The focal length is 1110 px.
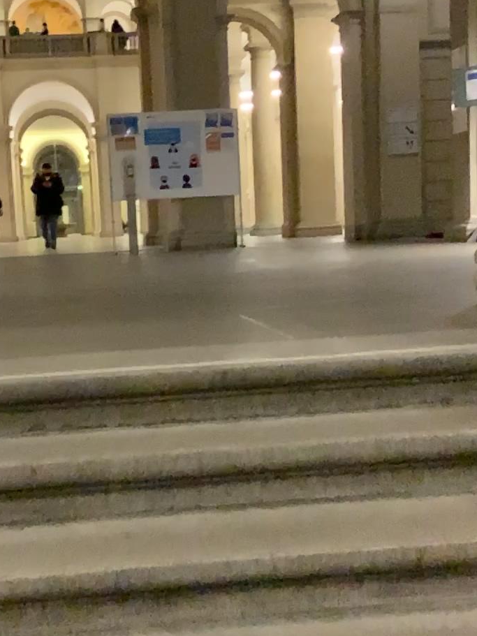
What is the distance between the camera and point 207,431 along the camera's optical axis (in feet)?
8.76

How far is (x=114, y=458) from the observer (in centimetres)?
258

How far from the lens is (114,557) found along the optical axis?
2.25 metres

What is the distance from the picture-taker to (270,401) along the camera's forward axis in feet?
9.25

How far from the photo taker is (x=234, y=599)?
2.23 metres

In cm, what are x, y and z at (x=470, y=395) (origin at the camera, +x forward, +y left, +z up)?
(282, -58, -19)

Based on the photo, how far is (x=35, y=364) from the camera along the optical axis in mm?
2941

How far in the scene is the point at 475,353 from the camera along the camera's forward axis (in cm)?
291

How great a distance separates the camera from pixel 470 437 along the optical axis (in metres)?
2.60

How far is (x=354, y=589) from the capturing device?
2.27 metres
